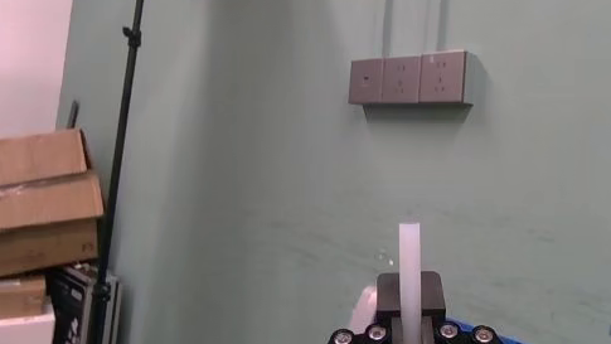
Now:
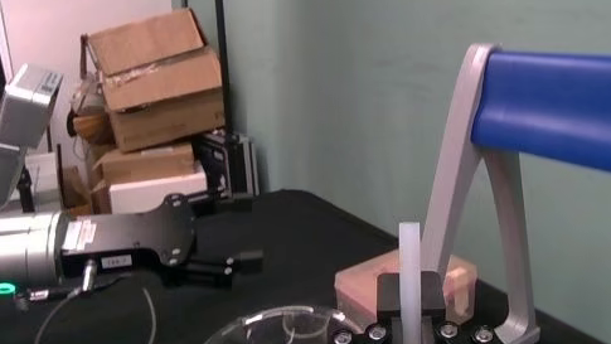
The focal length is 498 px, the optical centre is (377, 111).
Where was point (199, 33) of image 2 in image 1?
[85, 156]
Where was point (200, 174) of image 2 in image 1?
[49, 316]
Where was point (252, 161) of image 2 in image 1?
[116, 303]
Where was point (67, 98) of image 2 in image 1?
out of view
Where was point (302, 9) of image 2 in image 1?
[203, 155]
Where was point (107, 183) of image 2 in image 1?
out of view
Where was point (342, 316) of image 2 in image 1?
out of view
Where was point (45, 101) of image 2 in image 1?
out of view
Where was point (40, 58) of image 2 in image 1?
out of view
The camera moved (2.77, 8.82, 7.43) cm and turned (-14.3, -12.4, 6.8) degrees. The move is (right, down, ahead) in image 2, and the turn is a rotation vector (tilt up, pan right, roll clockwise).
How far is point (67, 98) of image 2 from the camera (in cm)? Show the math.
Match in image 1: out of view, so can't triangulate
Depth by eye ≈ 230.1 cm
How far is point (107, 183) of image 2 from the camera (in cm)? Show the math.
Match in image 1: out of view, so can't triangulate
Depth by eye ≈ 164.0 cm
